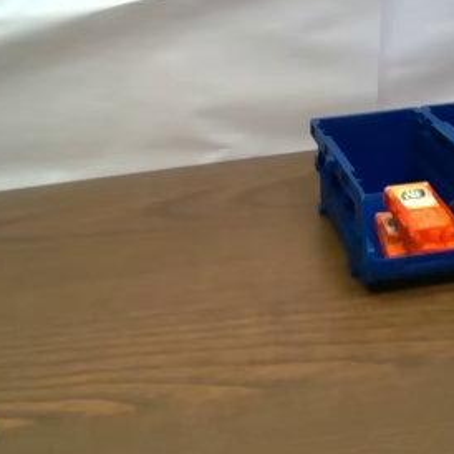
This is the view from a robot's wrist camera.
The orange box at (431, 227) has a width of 1.5 inches.
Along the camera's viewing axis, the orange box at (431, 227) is 15.0 inches out.
